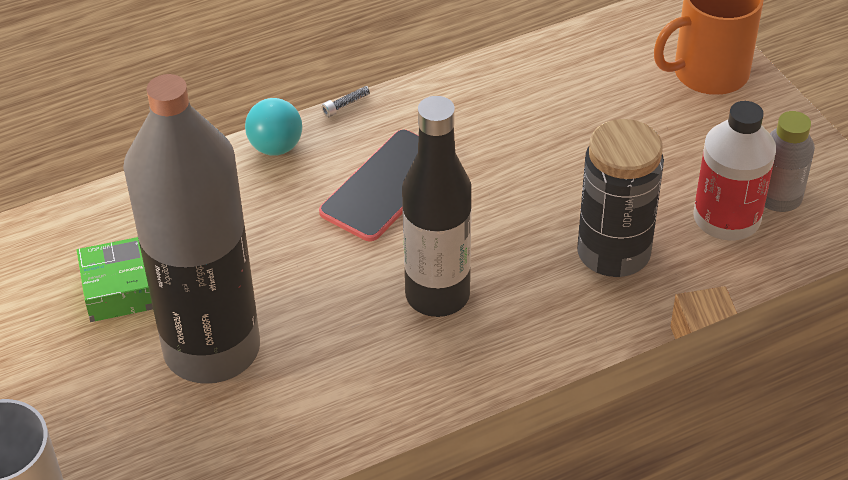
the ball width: 0.05 m
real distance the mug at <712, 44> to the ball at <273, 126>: 0.45 m
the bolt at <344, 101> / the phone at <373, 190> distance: 0.13 m
